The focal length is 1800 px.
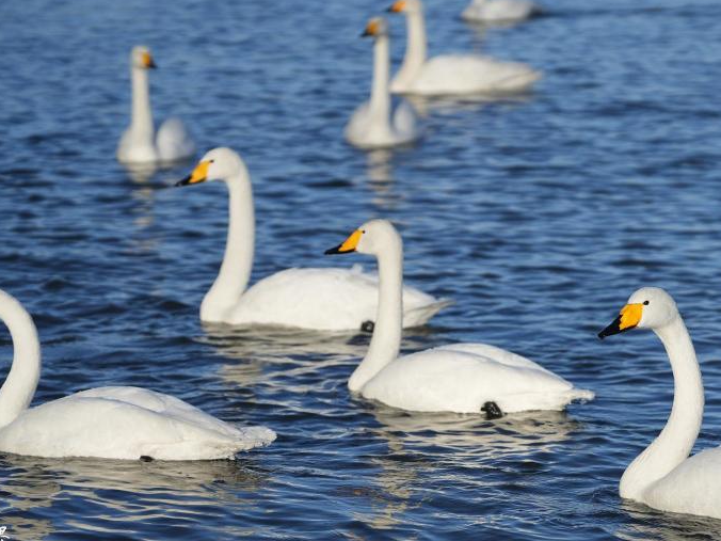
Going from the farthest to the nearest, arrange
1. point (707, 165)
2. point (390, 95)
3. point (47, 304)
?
1. point (390, 95)
2. point (707, 165)
3. point (47, 304)

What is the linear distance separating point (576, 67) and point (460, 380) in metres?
16.5

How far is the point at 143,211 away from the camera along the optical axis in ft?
62.0

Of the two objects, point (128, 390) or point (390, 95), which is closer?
point (128, 390)

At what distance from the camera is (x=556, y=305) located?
48.4 ft

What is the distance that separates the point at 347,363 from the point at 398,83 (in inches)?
554

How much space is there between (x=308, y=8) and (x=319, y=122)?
10.7 metres

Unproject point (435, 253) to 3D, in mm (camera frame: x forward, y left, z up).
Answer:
(16737, -700, 159)

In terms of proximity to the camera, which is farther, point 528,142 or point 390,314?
point 528,142

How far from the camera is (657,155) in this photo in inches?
822

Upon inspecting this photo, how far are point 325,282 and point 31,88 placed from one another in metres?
13.0

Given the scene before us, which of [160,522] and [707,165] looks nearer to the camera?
[160,522]

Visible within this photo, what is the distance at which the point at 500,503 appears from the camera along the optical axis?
10178 millimetres

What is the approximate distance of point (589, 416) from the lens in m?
11.9

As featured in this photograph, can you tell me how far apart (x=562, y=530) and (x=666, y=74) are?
1750 centimetres

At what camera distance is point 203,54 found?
2896 cm

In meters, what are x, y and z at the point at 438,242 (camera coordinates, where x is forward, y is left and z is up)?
(17.19, -0.75, 0.27)

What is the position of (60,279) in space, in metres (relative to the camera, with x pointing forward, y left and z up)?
(15.94, 2.65, -0.07)

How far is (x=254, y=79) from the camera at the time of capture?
87.6 feet

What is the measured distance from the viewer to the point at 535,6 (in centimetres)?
3260

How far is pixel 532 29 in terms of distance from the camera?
32075 mm

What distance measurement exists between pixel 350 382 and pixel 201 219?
6.38 metres

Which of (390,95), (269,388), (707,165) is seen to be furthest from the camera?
(390,95)
